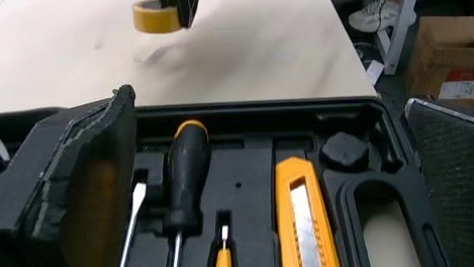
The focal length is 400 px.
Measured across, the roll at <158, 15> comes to 4cm.
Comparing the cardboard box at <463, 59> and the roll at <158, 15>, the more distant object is the cardboard box.
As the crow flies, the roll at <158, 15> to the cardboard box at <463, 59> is 114cm.
